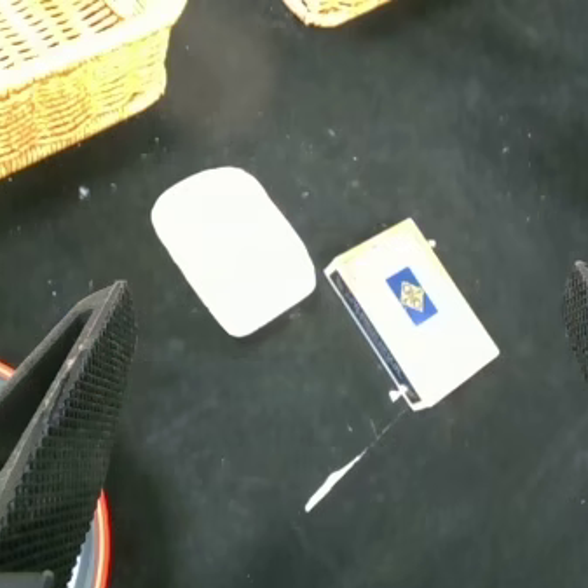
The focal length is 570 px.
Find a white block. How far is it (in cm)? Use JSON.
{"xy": [231, 241], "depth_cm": 29.2}
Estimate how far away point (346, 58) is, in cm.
38.3
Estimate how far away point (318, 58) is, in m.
0.375
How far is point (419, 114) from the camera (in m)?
0.389
